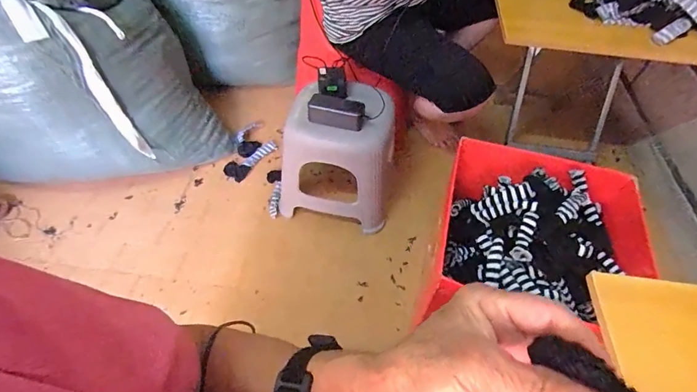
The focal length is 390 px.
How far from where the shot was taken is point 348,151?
0.950 metres

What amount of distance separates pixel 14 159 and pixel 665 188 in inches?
77.24

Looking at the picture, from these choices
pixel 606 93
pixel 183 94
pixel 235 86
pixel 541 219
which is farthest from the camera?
pixel 235 86

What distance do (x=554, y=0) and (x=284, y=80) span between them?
100.4 centimetres

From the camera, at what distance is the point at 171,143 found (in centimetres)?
116.1

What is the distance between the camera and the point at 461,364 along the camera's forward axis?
0.186 meters

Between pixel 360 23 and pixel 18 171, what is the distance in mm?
1063

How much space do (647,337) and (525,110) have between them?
1.214 m

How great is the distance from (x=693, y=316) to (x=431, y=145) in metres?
1.022

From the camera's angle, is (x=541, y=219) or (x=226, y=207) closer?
(x=541, y=219)

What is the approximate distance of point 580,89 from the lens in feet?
4.479

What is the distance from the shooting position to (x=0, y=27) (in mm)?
843

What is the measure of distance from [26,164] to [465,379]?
52.87 inches

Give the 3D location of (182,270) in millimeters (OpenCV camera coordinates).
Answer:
(-483, 216, 1152)

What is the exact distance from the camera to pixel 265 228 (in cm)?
119.7

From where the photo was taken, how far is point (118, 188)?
123.2cm

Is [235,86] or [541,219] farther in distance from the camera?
[235,86]

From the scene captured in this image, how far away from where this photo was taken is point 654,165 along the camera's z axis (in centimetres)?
128.0

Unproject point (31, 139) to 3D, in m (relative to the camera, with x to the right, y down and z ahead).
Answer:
(-0.827, -0.149, 1.029)

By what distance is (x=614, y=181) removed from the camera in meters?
0.807

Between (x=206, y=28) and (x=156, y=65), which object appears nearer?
(x=156, y=65)

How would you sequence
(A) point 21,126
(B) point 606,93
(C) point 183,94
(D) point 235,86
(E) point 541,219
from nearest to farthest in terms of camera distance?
(E) point 541,219 < (A) point 21,126 < (C) point 183,94 < (B) point 606,93 < (D) point 235,86

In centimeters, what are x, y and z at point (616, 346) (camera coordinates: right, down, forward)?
(29.1, 16.3, 42.3)
